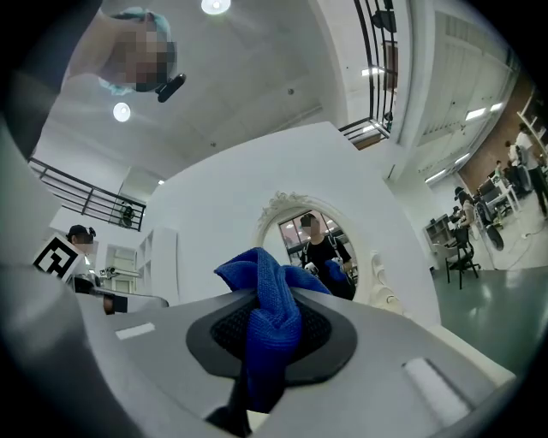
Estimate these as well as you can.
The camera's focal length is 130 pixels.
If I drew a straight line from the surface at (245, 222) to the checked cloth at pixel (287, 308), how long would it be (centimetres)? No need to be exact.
I can't answer that: there isn't a checked cloth in the photo.
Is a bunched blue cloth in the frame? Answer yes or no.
Yes
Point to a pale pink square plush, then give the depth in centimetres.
I'd need a view that shows the pale pink square plush, and this one doesn't.
